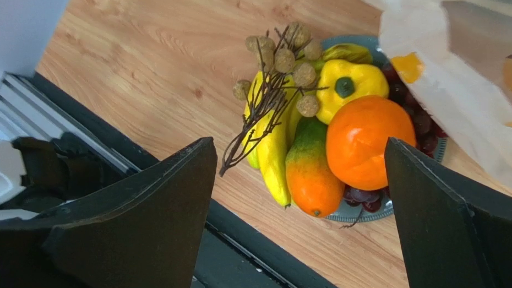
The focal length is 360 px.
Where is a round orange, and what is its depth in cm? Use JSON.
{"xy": [372, 119], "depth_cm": 29.6}
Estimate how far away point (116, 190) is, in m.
0.09
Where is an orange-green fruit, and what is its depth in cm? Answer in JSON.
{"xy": [316, 188], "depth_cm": 33.3}
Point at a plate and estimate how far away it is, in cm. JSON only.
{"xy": [369, 217], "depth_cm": 39.7}
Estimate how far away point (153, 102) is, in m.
0.55
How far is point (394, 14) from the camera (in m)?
0.20
